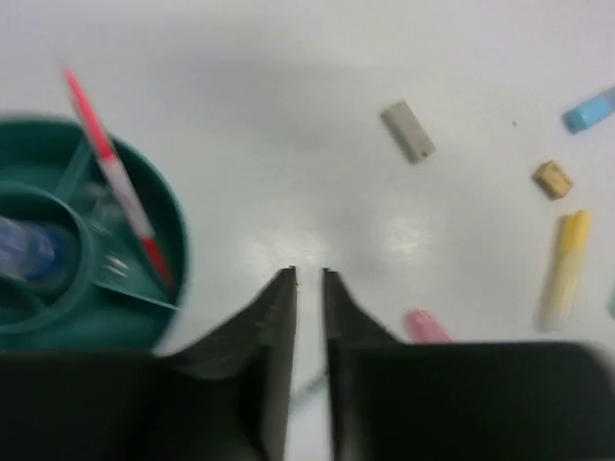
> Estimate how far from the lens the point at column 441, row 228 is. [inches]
Approx. 14.7in.
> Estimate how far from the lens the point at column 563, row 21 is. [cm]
Approx. 45.5cm.
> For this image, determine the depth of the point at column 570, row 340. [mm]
Approx. 388mm.
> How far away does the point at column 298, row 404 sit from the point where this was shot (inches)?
Approx. 12.6in.
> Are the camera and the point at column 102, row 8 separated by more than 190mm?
Yes.
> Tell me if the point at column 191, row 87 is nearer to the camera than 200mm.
No.
